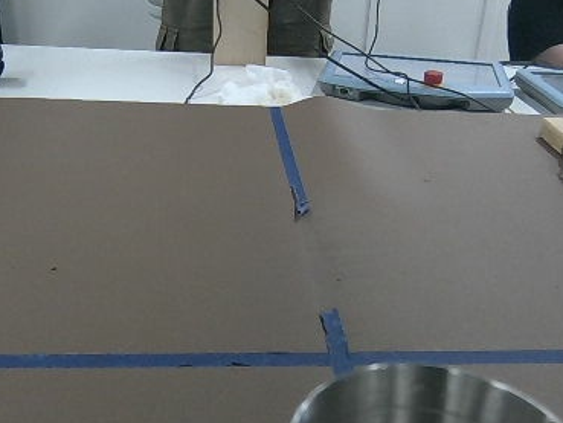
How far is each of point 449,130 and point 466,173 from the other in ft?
0.36

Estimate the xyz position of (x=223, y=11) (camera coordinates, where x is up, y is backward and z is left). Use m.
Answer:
(0.336, -1.217, 0.097)

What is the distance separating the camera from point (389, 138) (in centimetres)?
62.0

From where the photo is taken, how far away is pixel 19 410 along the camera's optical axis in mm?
282

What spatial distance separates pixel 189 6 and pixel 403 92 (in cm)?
67.8

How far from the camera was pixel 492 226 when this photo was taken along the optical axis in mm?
468

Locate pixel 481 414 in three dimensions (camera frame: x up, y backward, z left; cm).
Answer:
(-3.7, -12.6, -3.6)

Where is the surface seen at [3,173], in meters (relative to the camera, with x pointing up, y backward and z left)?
(0.027, -0.503, 0.195)

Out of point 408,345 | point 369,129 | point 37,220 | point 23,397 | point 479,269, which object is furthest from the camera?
point 369,129

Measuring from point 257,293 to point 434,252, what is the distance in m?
0.12

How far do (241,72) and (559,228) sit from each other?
0.83m

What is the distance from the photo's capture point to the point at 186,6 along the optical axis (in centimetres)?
156.1

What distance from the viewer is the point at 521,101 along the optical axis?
3.799ft

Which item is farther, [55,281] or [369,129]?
[369,129]

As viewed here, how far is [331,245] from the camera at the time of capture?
1.411ft

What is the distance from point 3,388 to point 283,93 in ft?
2.53

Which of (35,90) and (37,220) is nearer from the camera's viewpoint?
(37,220)

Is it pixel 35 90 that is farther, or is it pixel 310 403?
pixel 35 90

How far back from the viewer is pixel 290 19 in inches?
62.17

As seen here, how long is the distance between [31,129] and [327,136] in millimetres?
247

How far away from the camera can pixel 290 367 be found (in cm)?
31.8

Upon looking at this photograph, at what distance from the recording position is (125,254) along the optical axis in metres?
0.41

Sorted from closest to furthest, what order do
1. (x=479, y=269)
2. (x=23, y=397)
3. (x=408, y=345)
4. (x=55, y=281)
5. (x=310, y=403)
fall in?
(x=310, y=403)
(x=23, y=397)
(x=408, y=345)
(x=55, y=281)
(x=479, y=269)
